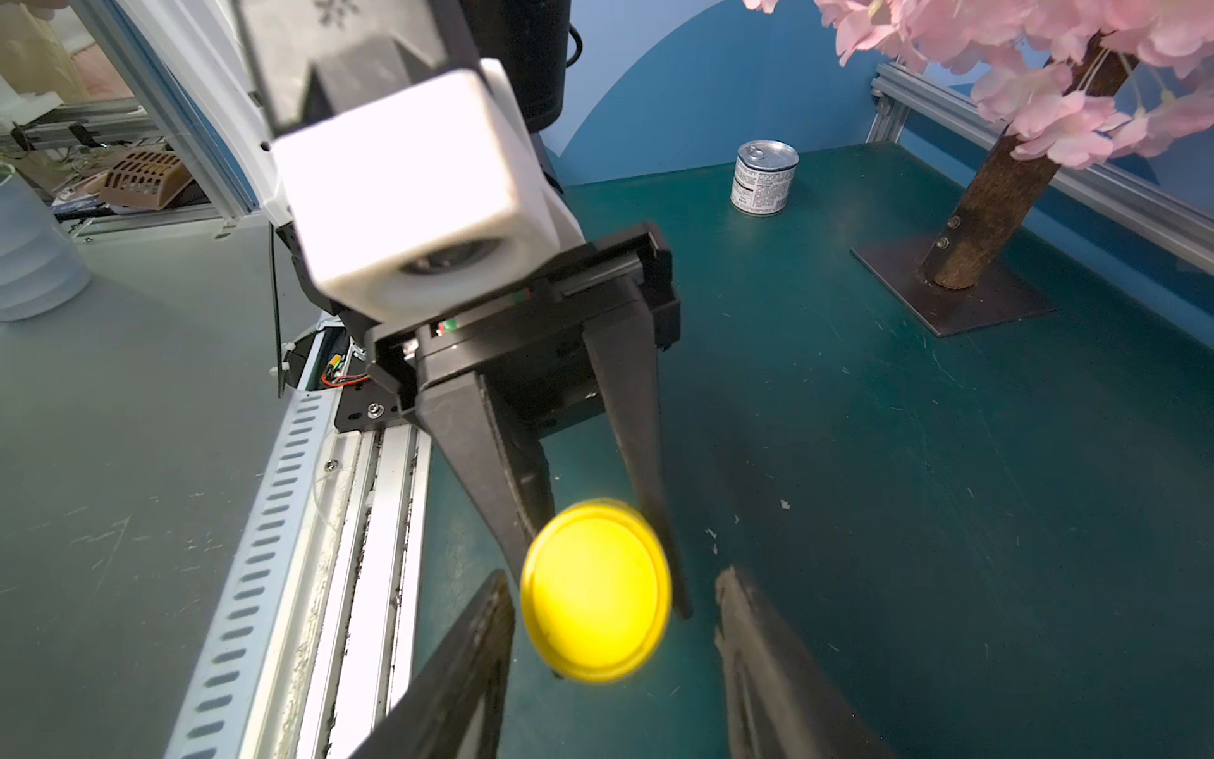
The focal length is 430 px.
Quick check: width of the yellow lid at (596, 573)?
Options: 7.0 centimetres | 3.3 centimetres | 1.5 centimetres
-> 3.3 centimetres
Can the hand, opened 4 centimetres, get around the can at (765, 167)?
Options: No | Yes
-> No
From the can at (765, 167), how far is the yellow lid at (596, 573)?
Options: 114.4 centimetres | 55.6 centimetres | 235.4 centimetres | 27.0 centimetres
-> 55.6 centimetres
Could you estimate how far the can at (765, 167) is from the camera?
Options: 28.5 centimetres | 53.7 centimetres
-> 53.7 centimetres
